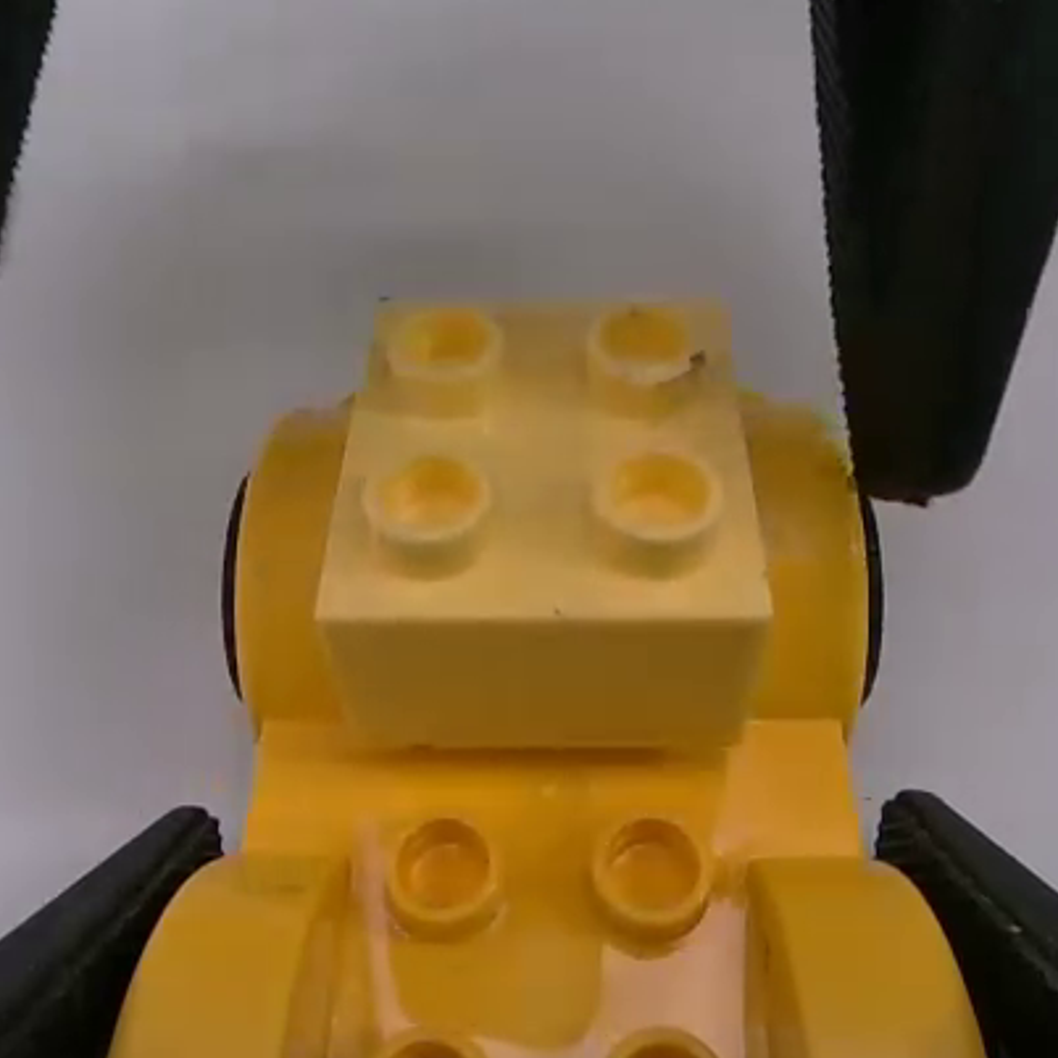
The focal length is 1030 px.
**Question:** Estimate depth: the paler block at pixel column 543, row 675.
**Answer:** 78 millimeters

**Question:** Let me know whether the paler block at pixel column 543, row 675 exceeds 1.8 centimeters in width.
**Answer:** yes

